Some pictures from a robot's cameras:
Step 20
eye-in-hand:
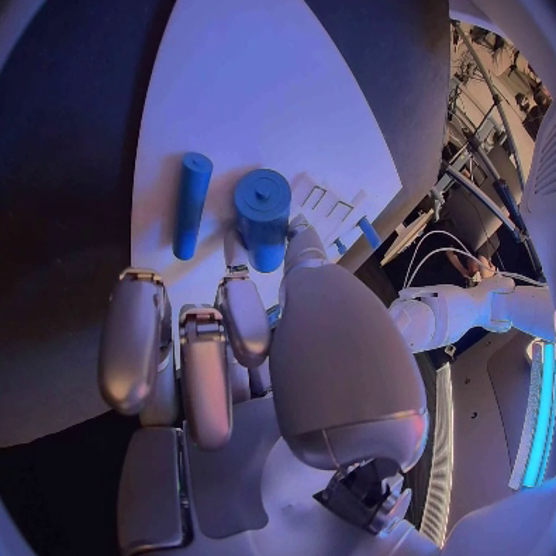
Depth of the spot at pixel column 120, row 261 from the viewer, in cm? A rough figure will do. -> 9 cm
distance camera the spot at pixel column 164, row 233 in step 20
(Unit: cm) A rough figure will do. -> 10 cm
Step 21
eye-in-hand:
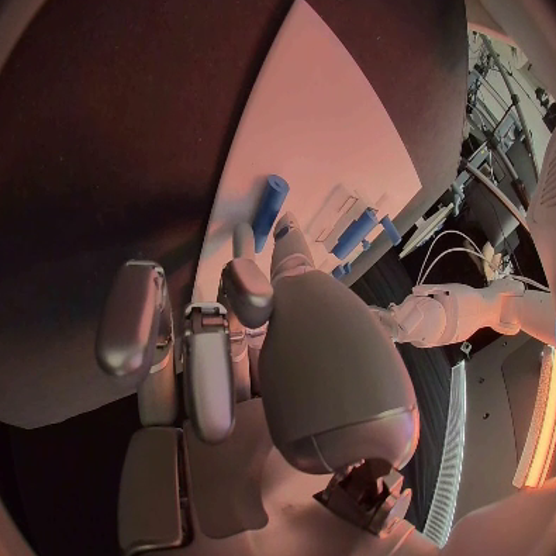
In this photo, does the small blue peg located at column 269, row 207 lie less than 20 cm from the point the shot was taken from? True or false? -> true
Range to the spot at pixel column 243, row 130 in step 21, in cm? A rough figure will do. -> 8 cm
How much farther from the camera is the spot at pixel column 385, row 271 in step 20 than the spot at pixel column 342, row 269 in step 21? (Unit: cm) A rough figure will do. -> 169 cm
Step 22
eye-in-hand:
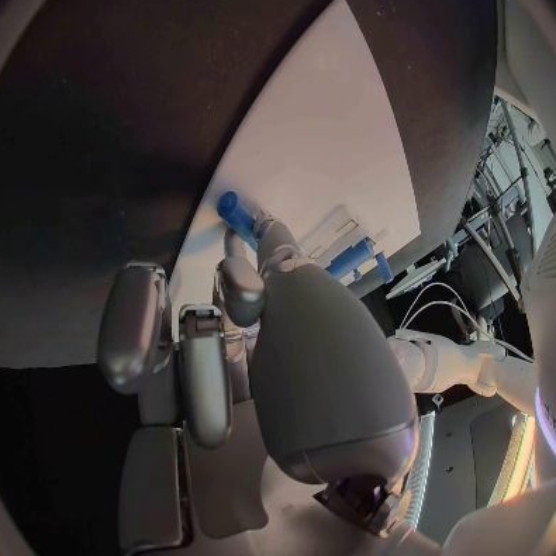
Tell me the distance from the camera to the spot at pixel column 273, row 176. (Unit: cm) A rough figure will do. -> 11 cm
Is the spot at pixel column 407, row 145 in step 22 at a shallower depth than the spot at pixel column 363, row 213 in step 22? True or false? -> true
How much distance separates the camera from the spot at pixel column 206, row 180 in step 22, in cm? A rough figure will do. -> 10 cm
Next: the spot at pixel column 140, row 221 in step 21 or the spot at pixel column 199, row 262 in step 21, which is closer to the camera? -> the spot at pixel column 140, row 221 in step 21
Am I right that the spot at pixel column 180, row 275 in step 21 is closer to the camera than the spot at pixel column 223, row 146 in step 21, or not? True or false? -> false
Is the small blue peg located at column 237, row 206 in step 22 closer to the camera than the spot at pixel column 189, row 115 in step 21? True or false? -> false
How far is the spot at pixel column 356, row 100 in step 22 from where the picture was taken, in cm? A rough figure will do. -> 8 cm
